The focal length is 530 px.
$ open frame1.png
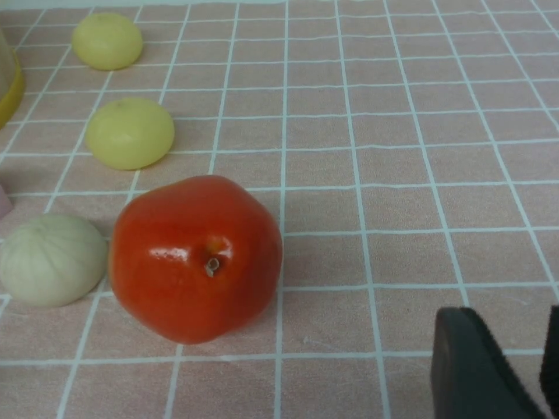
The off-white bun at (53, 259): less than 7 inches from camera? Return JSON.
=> {"estimate": false}
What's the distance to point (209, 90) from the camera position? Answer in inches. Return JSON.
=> {"estimate_in": 17.1}
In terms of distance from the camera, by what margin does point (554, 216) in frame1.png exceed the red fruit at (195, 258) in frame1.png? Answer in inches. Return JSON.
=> {"estimate_in": 4.1}
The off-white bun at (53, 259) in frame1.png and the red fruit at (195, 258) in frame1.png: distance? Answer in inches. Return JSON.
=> {"estimate_in": 3.8}
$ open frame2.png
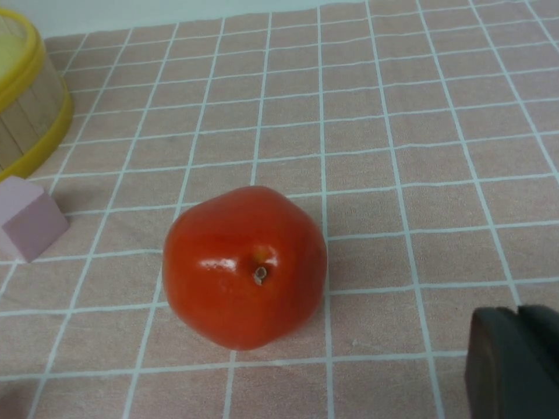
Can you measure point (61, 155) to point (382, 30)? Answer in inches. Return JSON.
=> {"estimate_in": 12.0}
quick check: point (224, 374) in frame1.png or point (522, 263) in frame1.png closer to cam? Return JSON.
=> {"estimate": "point (224, 374) in frame1.png"}
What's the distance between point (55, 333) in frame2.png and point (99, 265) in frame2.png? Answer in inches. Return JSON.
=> {"estimate_in": 2.0}
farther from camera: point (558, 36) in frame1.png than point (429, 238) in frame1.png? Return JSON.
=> {"estimate": true}
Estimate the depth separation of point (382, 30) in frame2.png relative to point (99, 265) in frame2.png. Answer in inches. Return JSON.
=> {"estimate_in": 6.5}
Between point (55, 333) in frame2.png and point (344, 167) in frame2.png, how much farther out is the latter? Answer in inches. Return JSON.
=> {"estimate_in": 2.6}
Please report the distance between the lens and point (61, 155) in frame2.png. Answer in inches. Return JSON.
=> {"estimate_in": 16.7}
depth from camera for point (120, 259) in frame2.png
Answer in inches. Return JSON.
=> {"estimate_in": 13.1}
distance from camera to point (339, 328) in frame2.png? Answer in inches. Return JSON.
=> {"estimate_in": 10.8}
